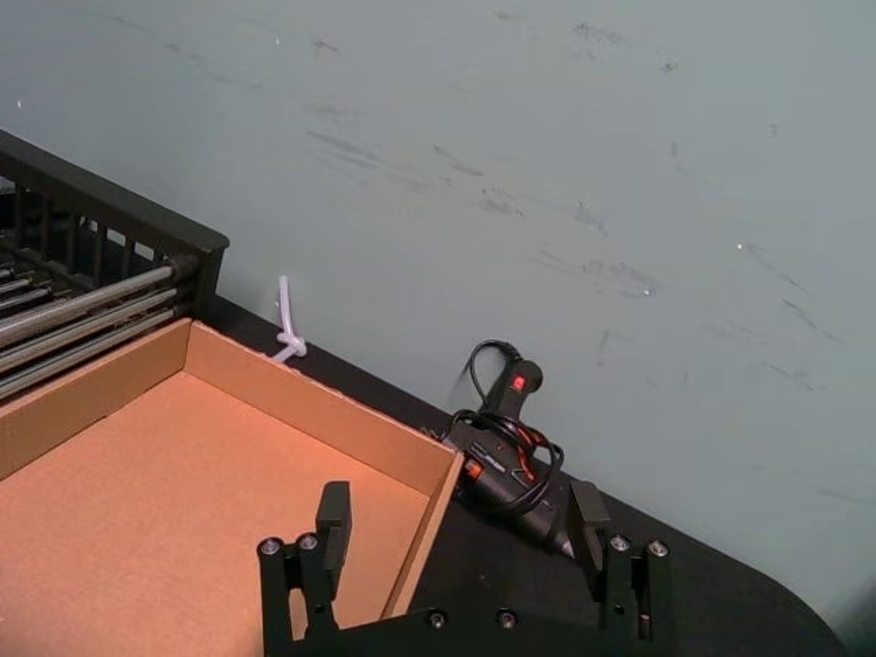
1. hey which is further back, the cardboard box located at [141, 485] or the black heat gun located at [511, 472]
It's the black heat gun.
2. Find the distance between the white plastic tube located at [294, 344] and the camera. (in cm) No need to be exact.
About 42 cm from the camera.
